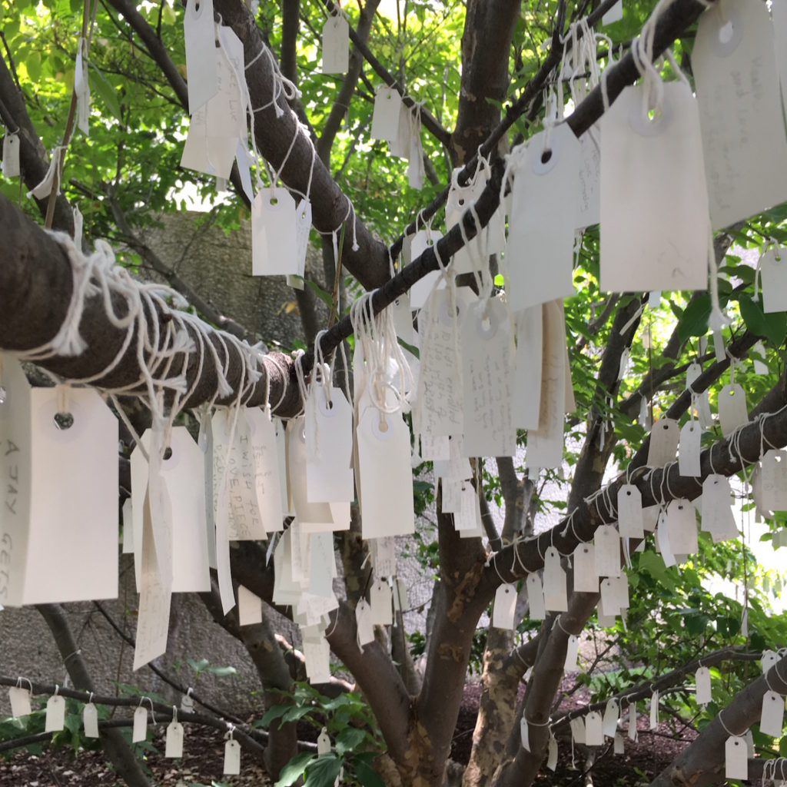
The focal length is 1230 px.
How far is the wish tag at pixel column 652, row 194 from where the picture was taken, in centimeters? The range from the camera to the wish tag at pixel column 652, row 194 is 71.0 cm.
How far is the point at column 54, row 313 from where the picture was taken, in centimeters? The range from the camera to the point at column 54, row 313 is 76.7 cm.
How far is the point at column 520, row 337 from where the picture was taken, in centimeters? The range from the camera to the point at column 520, row 337 is 88.2 cm.
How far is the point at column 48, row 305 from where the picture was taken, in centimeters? The range from the camera to the point at column 48, row 305 is 76.1 cm.
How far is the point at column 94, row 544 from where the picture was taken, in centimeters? The range from the camera to the point at column 94, row 544 is 84.1 cm.
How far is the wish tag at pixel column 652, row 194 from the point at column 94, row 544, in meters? The distance separating the wish tag at pixel column 652, row 194 and the point at column 94, row 544 is roughly 0.437 m.
